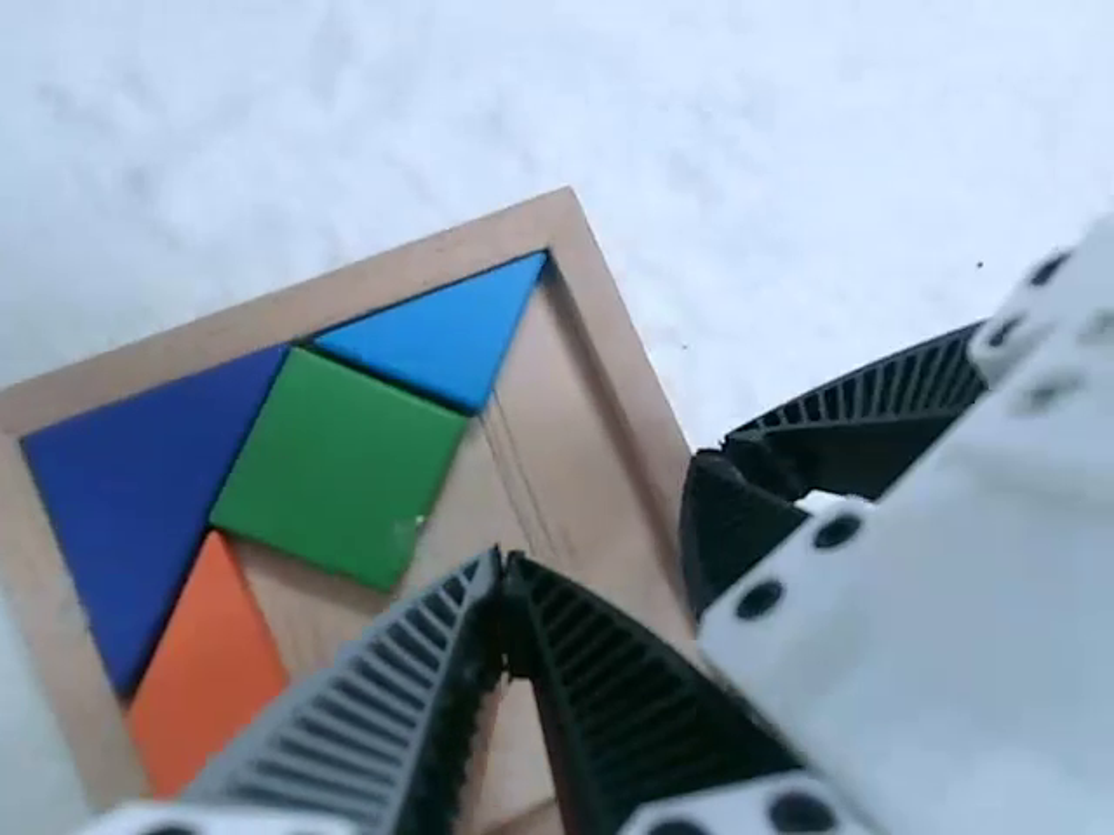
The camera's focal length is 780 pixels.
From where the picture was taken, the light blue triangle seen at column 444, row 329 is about 160 millimetres away.
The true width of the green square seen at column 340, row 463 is 37 millimetres.
